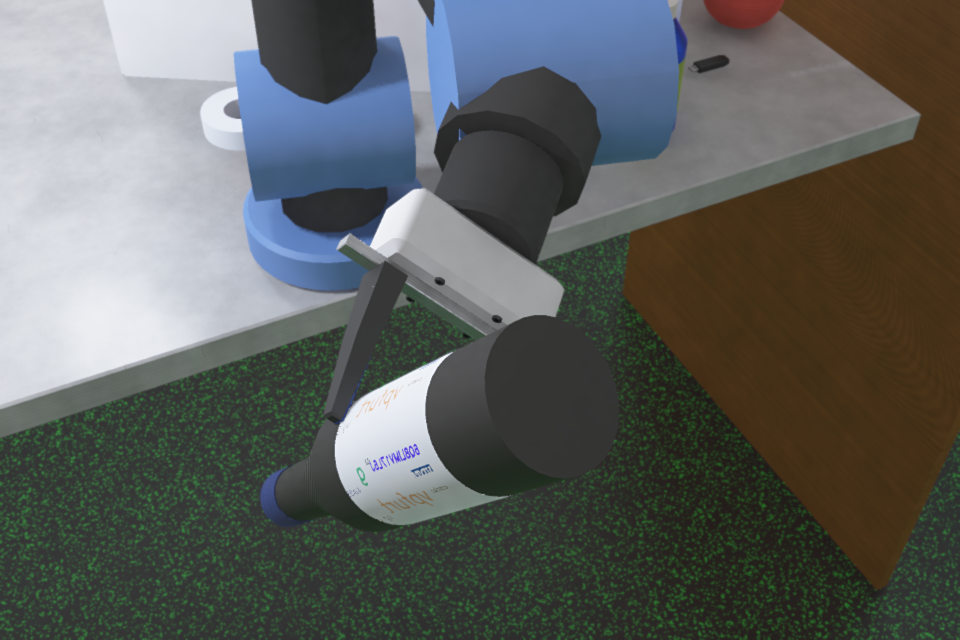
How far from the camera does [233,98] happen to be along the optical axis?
981mm

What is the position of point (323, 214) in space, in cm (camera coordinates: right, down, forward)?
(-11.4, -7.7, 81.4)

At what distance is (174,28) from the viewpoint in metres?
1.002

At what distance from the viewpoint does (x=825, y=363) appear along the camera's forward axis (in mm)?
1666

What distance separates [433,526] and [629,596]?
0.331 m

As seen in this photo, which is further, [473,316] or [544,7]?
[544,7]

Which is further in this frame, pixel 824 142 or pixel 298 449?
pixel 298 449

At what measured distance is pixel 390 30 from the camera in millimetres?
984

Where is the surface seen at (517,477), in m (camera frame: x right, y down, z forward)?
(0.013, 0.056, 0.395)

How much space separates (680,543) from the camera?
1.788 m

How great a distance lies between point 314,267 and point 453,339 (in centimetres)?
130.8

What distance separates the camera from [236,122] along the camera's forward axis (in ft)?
3.133

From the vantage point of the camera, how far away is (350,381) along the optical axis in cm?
48.3

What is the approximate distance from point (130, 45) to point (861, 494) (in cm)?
122.8

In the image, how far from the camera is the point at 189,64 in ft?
3.369

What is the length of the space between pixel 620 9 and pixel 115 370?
0.429 meters

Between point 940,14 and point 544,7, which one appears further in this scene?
point 940,14

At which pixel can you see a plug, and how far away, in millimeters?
(709, 64), 1048 millimeters
